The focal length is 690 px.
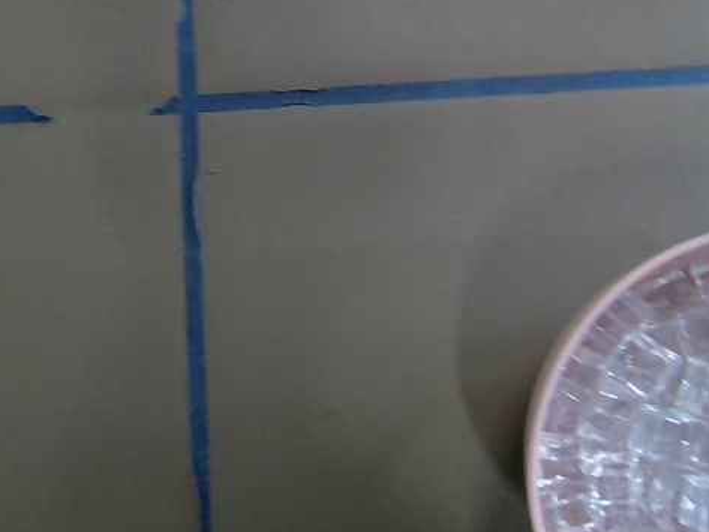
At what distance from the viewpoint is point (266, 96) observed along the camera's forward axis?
37.3 centimetres

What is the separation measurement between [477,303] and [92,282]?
208mm

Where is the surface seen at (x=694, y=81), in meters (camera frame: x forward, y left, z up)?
(0.374, -0.184, 0.100)

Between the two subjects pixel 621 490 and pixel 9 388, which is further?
pixel 9 388

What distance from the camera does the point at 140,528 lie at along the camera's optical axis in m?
0.375

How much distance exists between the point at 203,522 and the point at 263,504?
0.034m

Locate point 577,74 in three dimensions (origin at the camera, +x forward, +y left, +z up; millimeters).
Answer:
(374, -121, 104)

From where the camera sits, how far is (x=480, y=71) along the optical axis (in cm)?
37.4

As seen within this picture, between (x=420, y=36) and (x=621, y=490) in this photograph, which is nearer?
(x=621, y=490)

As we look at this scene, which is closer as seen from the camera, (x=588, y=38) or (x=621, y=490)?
(x=621, y=490)

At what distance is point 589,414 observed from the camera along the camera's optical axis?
1.047ft

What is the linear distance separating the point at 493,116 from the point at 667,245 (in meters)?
0.117

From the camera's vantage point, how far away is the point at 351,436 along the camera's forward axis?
1.230 feet

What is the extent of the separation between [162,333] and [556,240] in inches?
8.60

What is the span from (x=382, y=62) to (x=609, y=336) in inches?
7.22

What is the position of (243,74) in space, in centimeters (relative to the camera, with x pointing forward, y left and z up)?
(37.3, 6.0, 10.4)

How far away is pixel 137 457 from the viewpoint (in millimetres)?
375

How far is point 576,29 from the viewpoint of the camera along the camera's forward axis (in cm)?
37.3

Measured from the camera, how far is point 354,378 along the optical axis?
0.375 meters

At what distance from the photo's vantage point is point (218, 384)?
14.75 inches

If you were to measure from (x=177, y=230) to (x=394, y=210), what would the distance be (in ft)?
0.386
